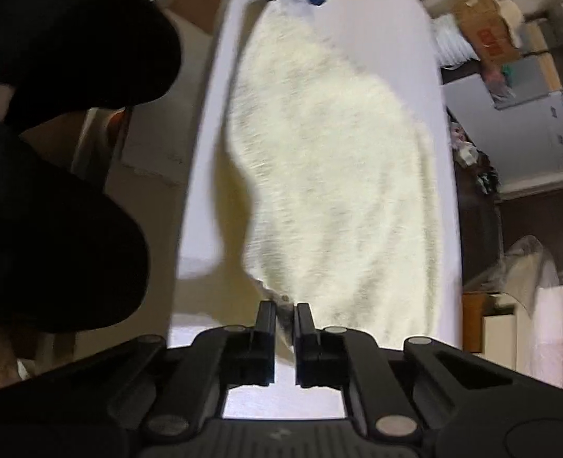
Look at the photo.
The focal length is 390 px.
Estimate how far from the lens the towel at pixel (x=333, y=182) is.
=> 246 millimeters.
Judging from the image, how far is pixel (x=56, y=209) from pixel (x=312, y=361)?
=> 253 millimeters.
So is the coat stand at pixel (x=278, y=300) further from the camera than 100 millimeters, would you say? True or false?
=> The camera can't see the coat stand from here.
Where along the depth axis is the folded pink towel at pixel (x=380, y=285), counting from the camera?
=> The camera can't see the folded pink towel from here.
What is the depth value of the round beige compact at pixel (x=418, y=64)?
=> This photo doesn't show any round beige compact.
